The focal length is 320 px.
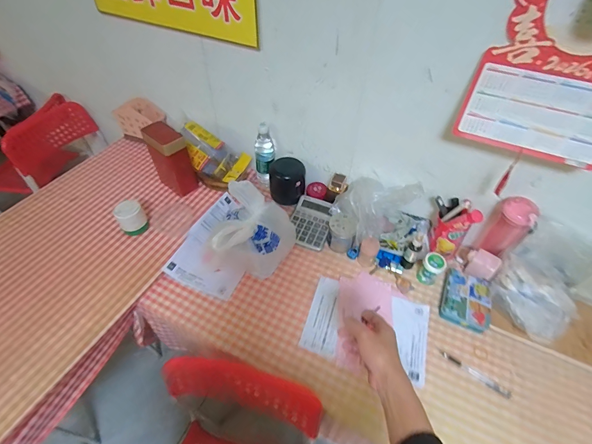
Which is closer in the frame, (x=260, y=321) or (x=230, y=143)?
(x=260, y=321)

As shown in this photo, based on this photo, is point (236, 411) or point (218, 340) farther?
point (236, 411)

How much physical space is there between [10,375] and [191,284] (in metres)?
0.425

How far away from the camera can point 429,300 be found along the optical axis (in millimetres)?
872

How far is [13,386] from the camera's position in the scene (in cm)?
70.6

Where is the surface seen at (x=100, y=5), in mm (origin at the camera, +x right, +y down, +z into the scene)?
(-607, -670, 1002)

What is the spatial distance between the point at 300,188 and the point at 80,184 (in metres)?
0.788

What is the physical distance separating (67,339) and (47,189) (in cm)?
62.1

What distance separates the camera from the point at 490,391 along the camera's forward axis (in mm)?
744

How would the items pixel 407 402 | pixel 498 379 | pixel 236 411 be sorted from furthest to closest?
pixel 236 411 → pixel 498 379 → pixel 407 402

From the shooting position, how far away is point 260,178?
1.162 meters

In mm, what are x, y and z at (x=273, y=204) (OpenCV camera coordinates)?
(-64, -49, 918)

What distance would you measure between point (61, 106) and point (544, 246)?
1924 millimetres

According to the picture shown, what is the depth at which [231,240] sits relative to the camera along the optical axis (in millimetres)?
763

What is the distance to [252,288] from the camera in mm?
897

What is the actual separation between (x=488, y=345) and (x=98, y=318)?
96.3 cm

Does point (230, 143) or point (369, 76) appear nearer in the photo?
point (369, 76)

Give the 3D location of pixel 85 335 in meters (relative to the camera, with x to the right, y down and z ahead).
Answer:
(-0.500, 0.270, 0.770)

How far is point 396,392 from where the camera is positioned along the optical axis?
43.4 cm

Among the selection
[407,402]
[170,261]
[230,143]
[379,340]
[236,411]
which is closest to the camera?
[407,402]

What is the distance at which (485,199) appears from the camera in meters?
0.867

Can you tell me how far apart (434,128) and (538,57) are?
0.276m

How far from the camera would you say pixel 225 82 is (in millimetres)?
1014
